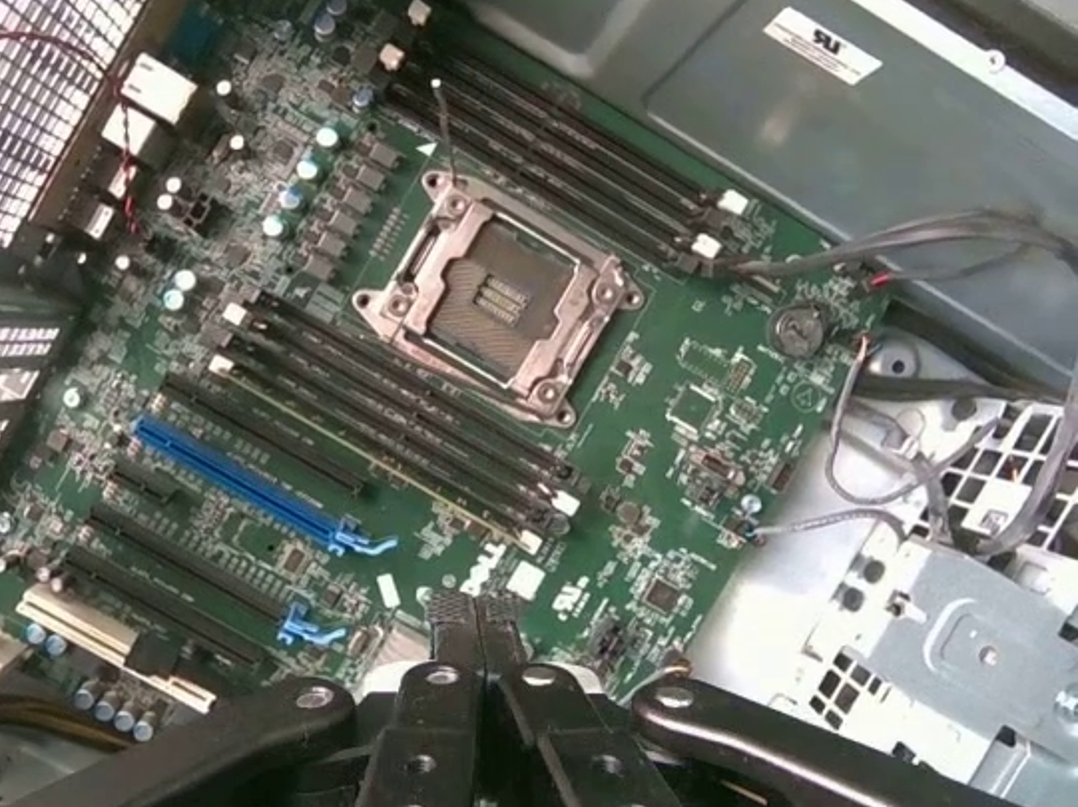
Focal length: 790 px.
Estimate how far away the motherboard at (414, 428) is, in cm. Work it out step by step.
Actual size: about 29.7 cm
Opposite edges: (84, 255), (720, 590)
Size in pixels = sqrt((720 - 84)^2 + (590 - 255)^2) = 719 px
Depth = focal length * actual size / size in pixels = 790 * 29.7 / 719 = 32.6 cm
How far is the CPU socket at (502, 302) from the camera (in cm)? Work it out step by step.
Actual size: about 8.3 cm
Opposite edges: (411, 249), (589, 352)
Size in pixels = sqrt((589 - 411)^2 + (352 - 249)^2) = 206 px
Depth = focal length * actual size / size in pixels = 790 * 8.3 / 206 = 31.8 cm
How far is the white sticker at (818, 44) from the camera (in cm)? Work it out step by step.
Actual size: about 3.1 cm
Opposite edges: (773, 17), (869, 75)
Size in pixels = sqrt((869 - 773)^2 + (75 - 17)^2) = 112 px
Depth = focal length * actual size / size in pixels = 790 * 3.1 / 112 = 21.9 cm
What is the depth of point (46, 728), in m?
0.31
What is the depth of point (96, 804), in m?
0.08
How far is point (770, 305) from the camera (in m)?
0.33
